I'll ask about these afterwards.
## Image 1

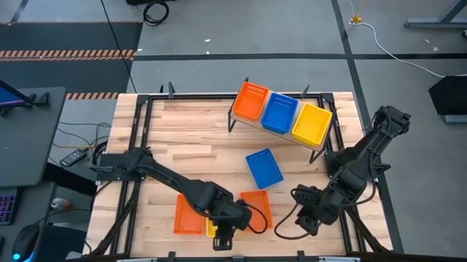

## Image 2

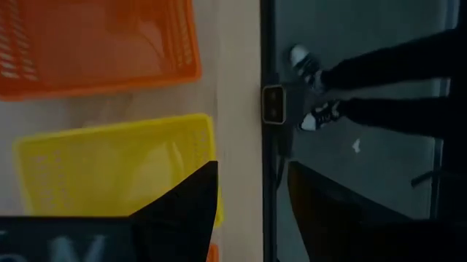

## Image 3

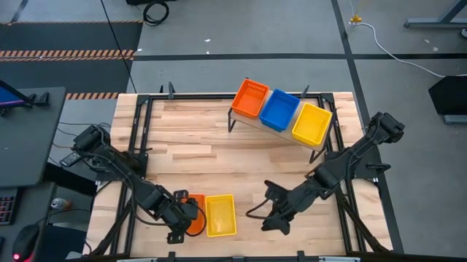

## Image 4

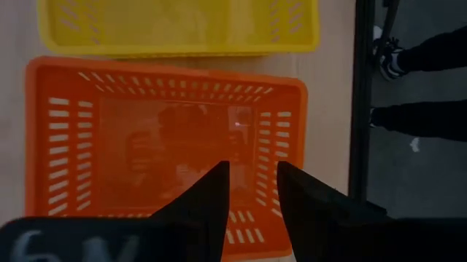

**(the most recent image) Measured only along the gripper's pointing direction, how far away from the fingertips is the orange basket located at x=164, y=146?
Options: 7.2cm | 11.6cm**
7.2cm

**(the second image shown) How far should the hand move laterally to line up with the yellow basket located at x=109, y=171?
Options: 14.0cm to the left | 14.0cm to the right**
14.0cm to the left

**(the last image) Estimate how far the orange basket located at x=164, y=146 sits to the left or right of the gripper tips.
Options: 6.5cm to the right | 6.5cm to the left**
6.5cm to the left

